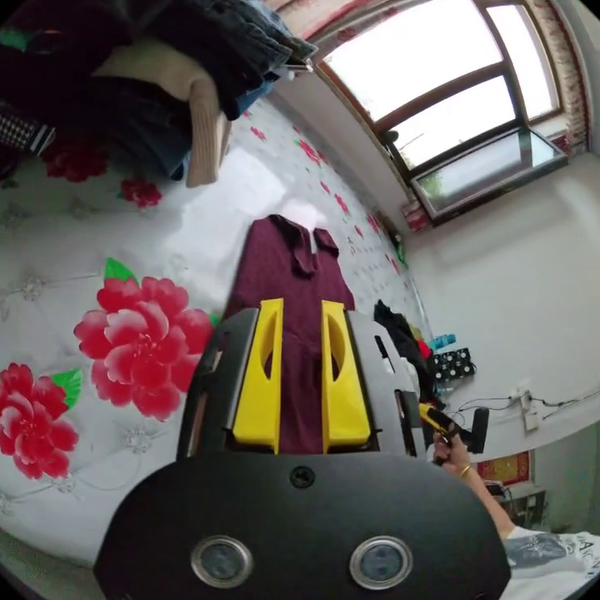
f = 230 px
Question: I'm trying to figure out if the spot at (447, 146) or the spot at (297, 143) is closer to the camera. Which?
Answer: spot at (297, 143)

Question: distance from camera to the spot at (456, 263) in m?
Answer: 1.87

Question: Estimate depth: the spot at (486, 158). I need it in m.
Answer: 1.57

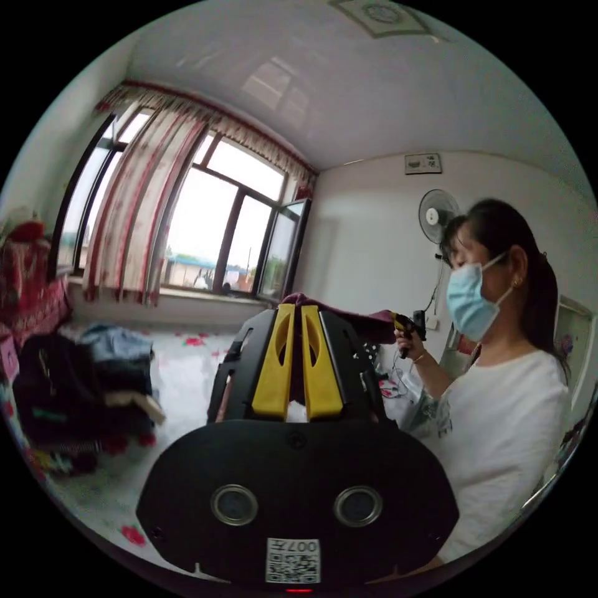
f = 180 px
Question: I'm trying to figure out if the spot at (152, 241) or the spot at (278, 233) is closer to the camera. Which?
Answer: spot at (152, 241)

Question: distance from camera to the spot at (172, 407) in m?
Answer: 0.75

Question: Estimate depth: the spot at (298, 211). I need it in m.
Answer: 2.55

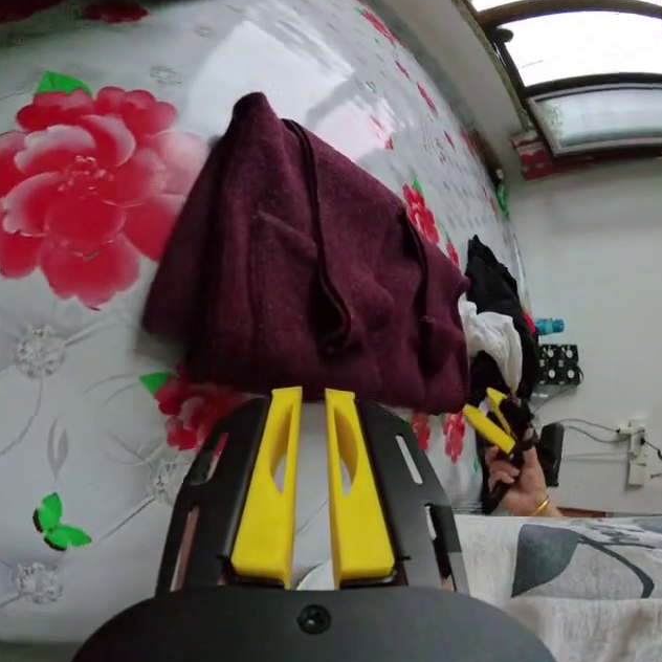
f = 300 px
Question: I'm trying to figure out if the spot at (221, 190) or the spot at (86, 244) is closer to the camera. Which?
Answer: spot at (86, 244)

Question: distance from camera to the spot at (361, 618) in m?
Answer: 0.04

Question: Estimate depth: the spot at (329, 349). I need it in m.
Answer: 0.27

